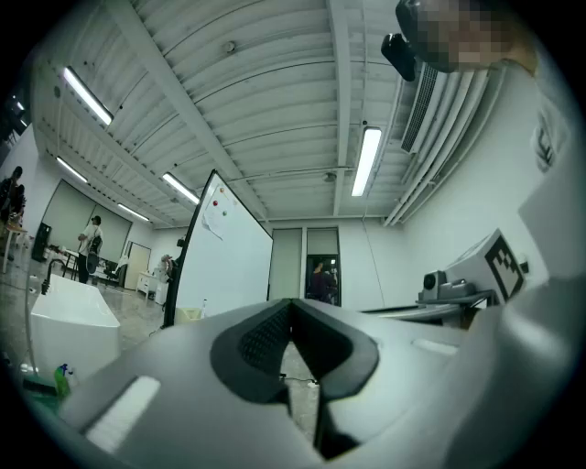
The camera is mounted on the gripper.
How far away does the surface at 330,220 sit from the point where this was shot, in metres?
~2.672 m

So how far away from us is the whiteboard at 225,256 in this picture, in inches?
~25.6 in

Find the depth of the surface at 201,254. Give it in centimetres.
~49.4 cm

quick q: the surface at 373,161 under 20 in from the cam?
no

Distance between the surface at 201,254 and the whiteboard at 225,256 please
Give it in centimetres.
~16.3 cm

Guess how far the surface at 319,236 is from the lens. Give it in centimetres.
~268.9 cm

